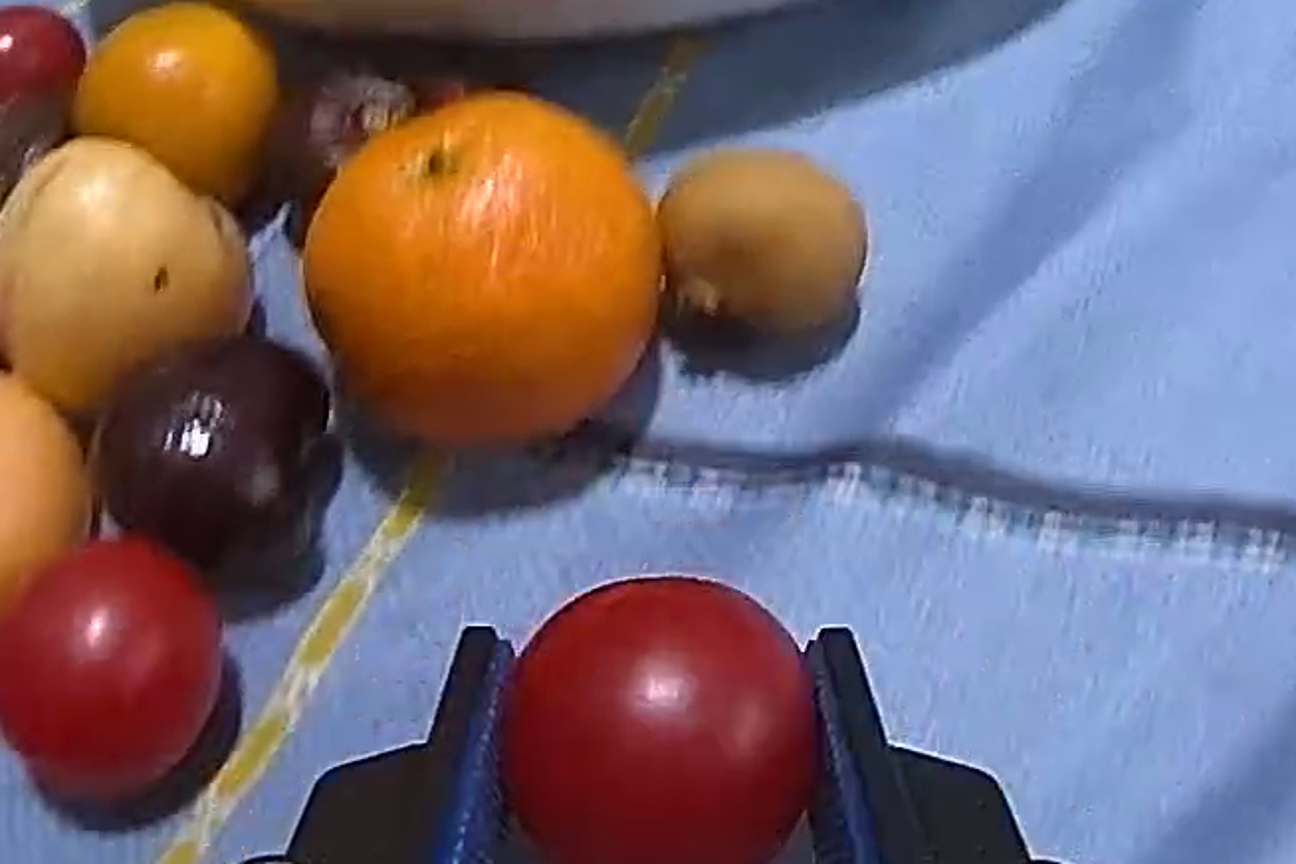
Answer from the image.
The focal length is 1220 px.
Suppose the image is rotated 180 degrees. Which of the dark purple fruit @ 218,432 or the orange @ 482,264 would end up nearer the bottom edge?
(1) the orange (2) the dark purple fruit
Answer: (1)
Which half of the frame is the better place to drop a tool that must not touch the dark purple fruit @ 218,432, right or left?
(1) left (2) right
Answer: (2)
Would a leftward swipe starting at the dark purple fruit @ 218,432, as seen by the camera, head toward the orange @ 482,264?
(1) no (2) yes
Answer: (1)
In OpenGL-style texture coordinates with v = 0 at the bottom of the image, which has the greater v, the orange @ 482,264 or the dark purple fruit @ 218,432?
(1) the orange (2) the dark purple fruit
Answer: (1)
